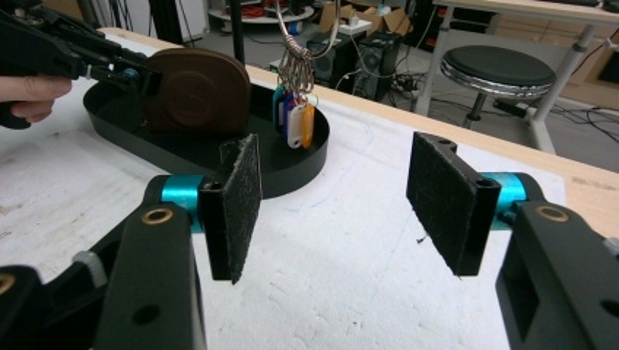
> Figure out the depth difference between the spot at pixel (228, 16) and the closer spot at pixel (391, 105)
The spot at pixel (228, 16) is 0.75 meters farther back.
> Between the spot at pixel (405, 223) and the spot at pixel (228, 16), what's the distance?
Estimated: 2.77 meters.
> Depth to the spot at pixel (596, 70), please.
Close to 1.85 meters.
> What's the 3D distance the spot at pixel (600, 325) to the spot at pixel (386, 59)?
Looks like 1.78 meters.
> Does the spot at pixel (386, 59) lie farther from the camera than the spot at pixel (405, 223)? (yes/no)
Yes.
